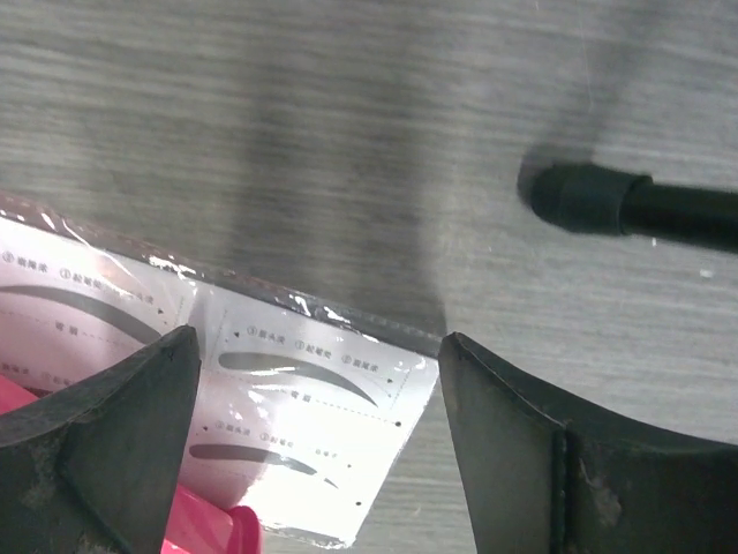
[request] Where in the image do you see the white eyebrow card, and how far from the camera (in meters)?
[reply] (243, 404), 0.157m
